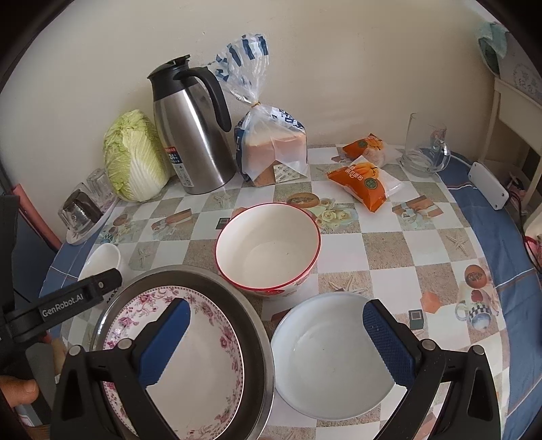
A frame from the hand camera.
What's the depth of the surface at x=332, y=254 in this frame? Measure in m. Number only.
0.265
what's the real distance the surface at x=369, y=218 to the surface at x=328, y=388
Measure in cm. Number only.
23.8
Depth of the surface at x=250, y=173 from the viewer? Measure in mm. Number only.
336
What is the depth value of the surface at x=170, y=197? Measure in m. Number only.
0.422
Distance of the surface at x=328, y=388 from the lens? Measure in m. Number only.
0.158
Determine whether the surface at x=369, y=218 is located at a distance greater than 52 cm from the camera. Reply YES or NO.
NO.
